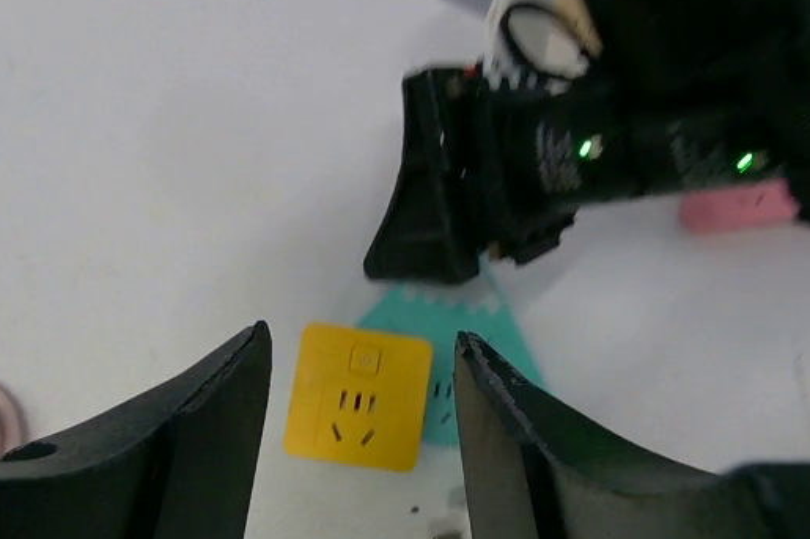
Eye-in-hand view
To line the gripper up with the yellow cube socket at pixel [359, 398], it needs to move 6 mm to the left.
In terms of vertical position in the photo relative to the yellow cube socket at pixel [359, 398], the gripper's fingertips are further up.
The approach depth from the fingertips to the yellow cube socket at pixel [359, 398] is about 46 mm.
